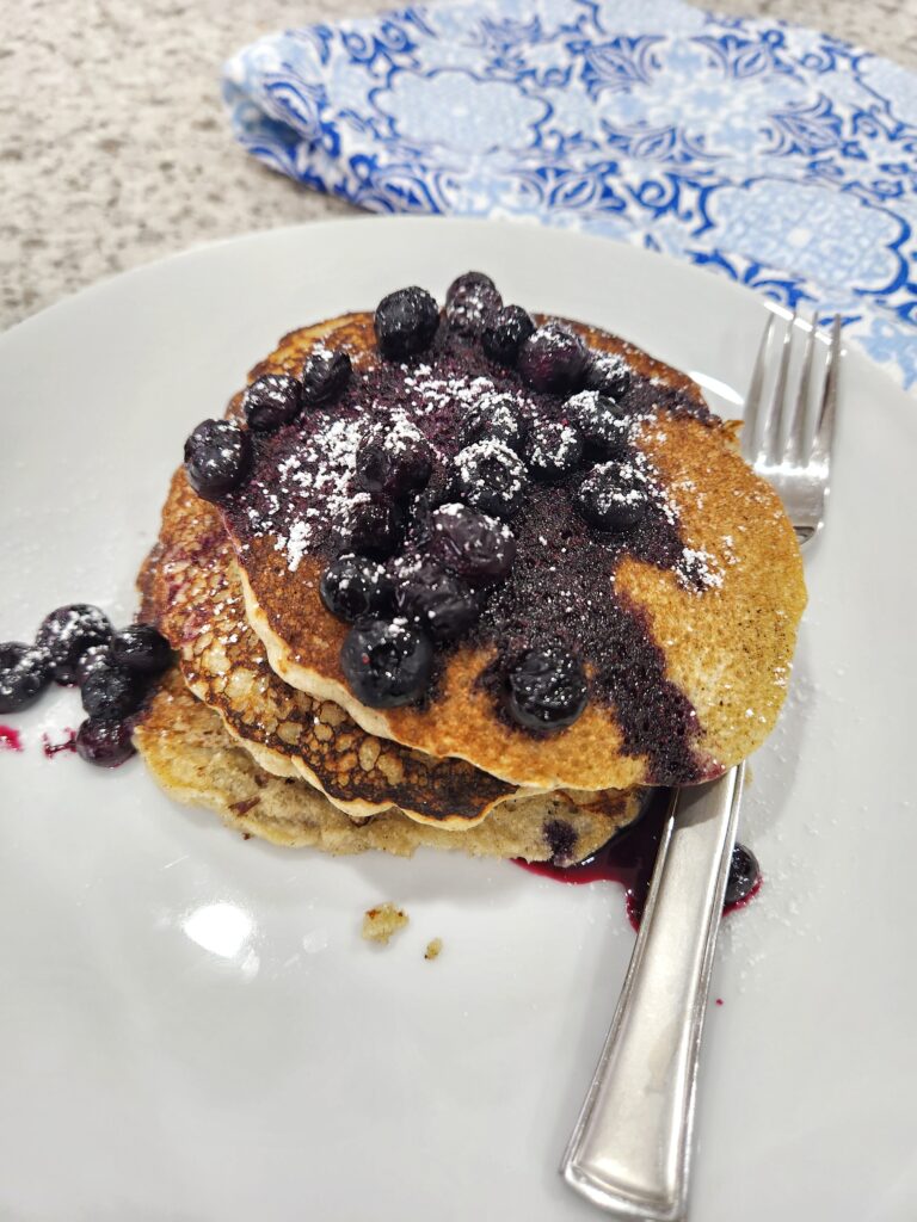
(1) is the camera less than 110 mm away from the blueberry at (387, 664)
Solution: No.
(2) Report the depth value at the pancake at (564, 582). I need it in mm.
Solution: Somewhere near 211 mm.
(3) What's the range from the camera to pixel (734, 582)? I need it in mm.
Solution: 223 mm or so.
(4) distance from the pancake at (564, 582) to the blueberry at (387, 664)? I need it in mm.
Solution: About 35 mm.
